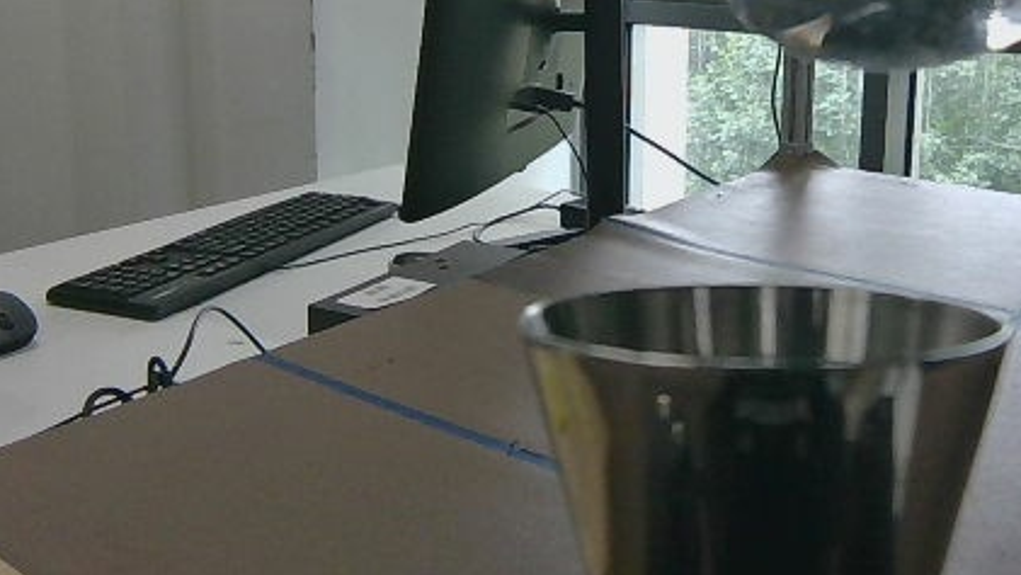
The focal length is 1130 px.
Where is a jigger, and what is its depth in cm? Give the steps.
Position in the image: (757, 513)
Opposite edges: (566, 491), (961, 491)
Span in pixels = 961 − 566 = 395 px
Real span ≈ 8.0 cm
Depth = focal length × real span ÷ span in pixels = 1130 × 8.0 ÷ 395 = 22.9 cm
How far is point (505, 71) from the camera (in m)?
1.085
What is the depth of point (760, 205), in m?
1.192
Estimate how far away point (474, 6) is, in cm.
98.3
